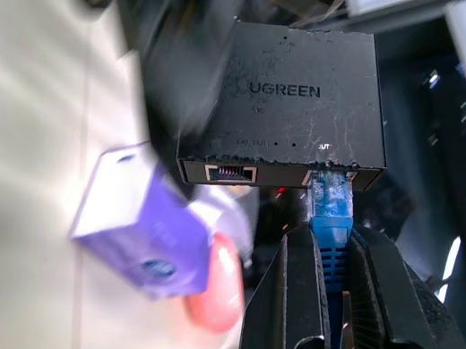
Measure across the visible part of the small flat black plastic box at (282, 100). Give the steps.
Physical size ~ 5.2 cm
Edges: (280, 185), (285, 27)
Apparent size = sqrt((285 - 280)**2 + (185 - 27)**2) = 158 px
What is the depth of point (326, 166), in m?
0.100
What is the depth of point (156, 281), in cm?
32.4
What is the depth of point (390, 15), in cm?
88.0
